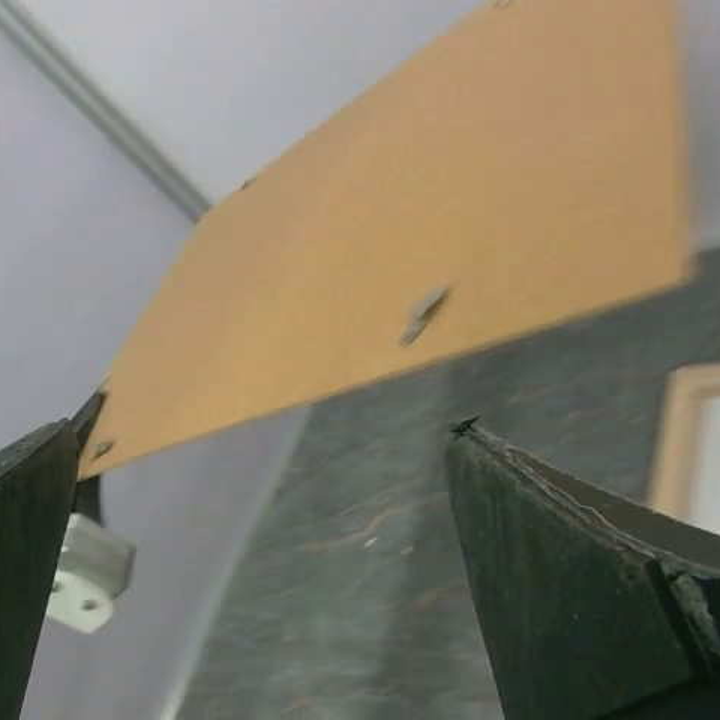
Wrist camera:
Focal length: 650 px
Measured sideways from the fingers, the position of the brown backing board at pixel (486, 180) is 8cm to the right.
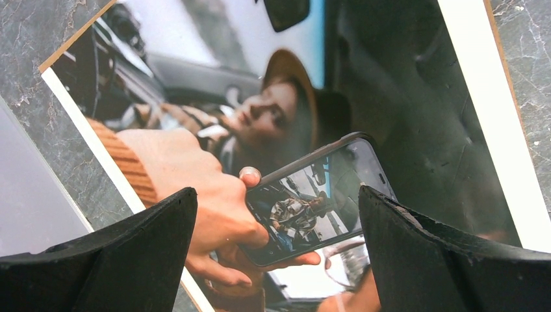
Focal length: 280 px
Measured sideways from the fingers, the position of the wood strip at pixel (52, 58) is 19cm to the left.
